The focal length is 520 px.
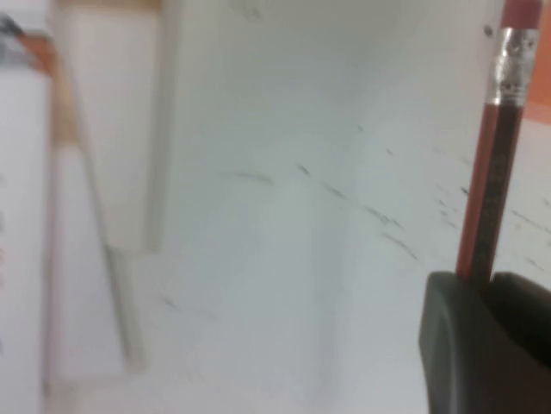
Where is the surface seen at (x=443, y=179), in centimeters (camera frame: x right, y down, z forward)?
(7.9, -1.5, 23.5)

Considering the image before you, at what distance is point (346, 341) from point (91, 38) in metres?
0.183

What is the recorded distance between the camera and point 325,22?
0.792 ft

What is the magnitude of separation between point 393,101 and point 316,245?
7.5cm

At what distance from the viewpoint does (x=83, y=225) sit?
244 millimetres

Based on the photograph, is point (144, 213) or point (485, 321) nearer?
point (485, 321)

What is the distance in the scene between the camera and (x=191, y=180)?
9.81 inches

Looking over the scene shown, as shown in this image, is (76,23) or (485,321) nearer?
(485,321)

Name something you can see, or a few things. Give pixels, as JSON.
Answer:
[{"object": "pen", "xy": [493, 185]}]

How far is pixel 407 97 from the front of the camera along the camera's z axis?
0.237 metres

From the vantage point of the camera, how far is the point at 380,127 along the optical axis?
23.9 cm

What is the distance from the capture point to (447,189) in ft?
0.771

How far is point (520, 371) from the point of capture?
0.244 ft

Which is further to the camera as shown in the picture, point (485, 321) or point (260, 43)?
point (260, 43)

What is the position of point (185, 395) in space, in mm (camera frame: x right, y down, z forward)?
(-41, 89, 255)

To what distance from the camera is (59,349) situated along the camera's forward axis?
0.249m

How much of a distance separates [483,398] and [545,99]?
191 mm

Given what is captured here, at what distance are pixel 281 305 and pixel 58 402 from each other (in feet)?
0.387
